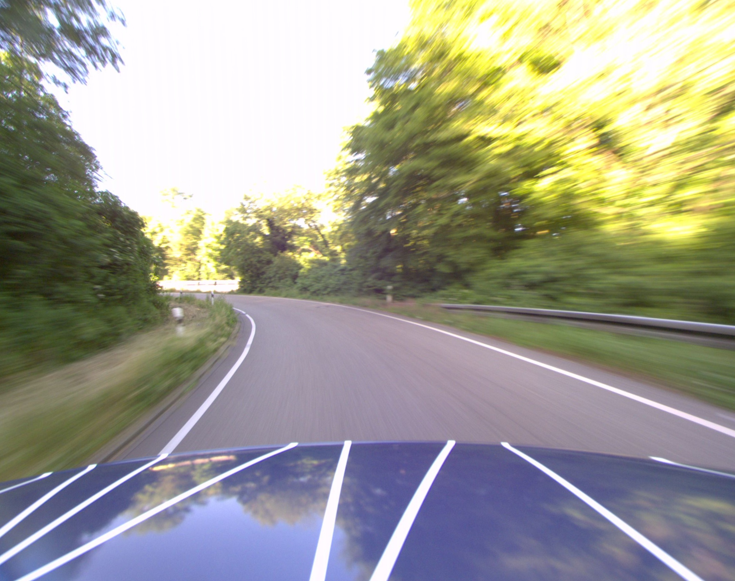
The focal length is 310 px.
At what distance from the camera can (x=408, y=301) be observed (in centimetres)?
1467

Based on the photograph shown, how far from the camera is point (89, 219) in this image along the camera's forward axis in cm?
1132

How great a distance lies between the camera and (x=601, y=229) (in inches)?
368

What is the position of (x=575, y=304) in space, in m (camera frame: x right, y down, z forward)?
(5.24, 0.35, 8.13)

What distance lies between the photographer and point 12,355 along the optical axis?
5669mm

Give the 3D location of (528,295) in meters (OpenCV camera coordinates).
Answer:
(4.83, 0.16, 9.61)

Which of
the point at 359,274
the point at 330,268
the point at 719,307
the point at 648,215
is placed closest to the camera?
the point at 719,307

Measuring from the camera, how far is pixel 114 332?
937 cm

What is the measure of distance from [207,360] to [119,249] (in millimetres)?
9699

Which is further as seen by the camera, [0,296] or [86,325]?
[86,325]

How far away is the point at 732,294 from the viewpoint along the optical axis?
6.18m

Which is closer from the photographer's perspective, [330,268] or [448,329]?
[448,329]

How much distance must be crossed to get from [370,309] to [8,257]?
12309 mm

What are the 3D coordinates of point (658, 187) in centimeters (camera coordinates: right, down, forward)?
(782, -280, 879)

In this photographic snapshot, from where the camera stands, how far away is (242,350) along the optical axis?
8.01 m

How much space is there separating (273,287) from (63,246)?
82.7 feet

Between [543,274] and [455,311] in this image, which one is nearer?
[543,274]

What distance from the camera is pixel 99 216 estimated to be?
13.9m

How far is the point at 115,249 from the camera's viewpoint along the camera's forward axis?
11927 mm

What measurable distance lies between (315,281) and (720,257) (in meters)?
21.4

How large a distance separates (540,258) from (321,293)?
52.8 feet

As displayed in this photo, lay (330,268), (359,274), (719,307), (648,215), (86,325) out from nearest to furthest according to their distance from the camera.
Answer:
(719,307) → (86,325) → (648,215) → (359,274) → (330,268)

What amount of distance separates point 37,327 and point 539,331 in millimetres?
10772
